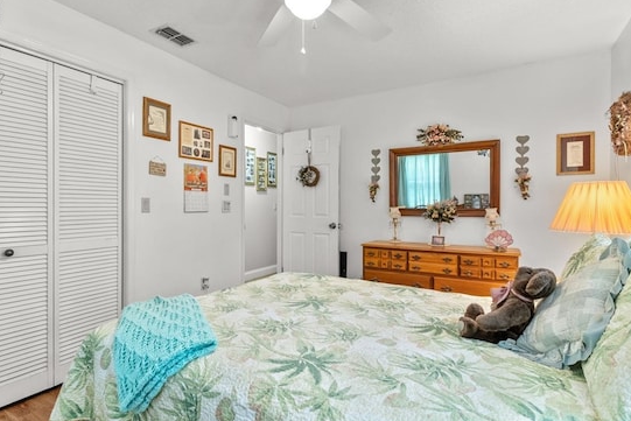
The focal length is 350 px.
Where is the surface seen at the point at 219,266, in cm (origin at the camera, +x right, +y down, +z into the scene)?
(-100, 58, 362)

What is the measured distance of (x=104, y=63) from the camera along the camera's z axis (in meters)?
2.51

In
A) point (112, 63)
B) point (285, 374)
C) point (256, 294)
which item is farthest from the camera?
point (112, 63)

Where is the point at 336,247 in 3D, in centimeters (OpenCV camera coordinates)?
(24, 44, 419)

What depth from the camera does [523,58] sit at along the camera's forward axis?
3.27m

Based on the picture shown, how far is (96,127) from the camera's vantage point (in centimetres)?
252

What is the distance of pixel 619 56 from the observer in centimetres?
287

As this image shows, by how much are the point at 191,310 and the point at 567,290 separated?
4.93 ft

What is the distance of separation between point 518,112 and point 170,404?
12.0 ft

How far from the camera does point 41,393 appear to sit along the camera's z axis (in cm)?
217

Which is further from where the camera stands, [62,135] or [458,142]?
[458,142]

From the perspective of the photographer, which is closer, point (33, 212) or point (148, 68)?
point (33, 212)

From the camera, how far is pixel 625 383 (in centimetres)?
85

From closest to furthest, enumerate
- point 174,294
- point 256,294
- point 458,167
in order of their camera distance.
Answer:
1. point 256,294
2. point 174,294
3. point 458,167

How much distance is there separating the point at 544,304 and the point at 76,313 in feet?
9.07

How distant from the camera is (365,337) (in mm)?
1387

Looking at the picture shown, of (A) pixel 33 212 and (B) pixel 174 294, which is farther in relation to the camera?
(B) pixel 174 294

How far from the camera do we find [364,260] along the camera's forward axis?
3.71 metres

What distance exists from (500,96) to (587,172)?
1.00 meters

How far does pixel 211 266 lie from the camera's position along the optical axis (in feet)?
11.5

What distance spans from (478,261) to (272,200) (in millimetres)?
3638

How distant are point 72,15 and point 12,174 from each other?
117cm

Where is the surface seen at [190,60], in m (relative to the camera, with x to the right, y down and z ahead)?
(-1.14, -1.37, 3.17)
